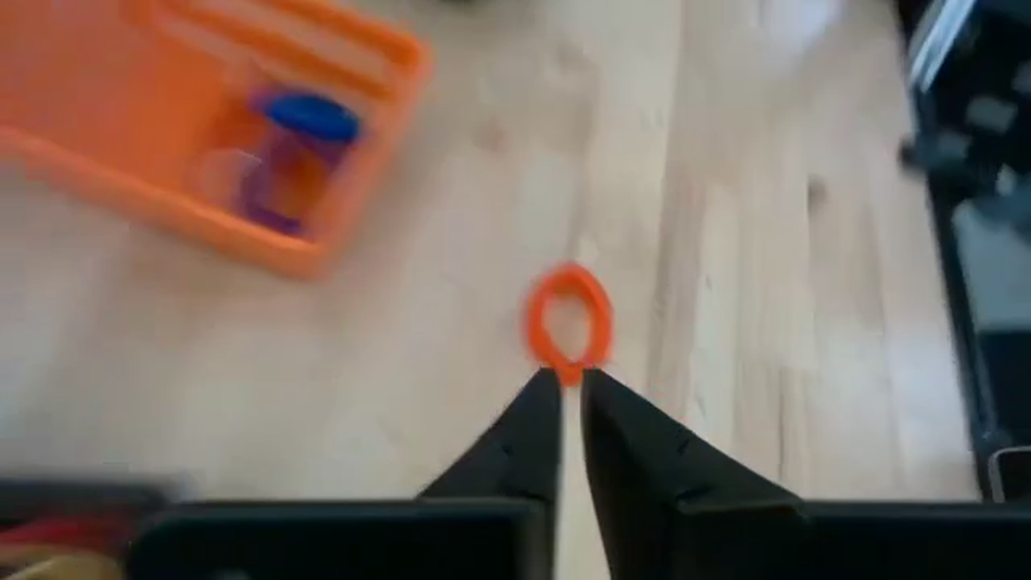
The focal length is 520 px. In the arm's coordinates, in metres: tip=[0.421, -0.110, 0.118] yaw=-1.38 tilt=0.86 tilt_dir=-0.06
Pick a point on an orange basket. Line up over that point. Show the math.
Orange basket: at (211, 137)
Going straight down, the gripper lands at: (466, 473)
Error right in the picture: about -0.130 m
Error up in the picture: about 0.148 m
Picture right, in the arm's axes = (cos(yaw), sin(yaw)) = (cos(-1.38), sin(-1.38)) = (0.190, -0.982)
Picture up, in the arm's axes = (-sin(yaw), cos(yaw)) = (0.982, 0.190)
Move = error right * picture right + error up * picture up = -0.130 * (0.190, -0.982) + 0.148 * (0.982, 0.190) = (0.121, 0.156) m
Target = tip + move = (0.421, -0.110) + (0.121, 0.156) = (0.542, 0.046) m
Length of the move = sqrt(0.121^2 + 0.156^2) = 0.197 m
Lined up already (within 0.02 m)? 0.197 >= 0.02, so no
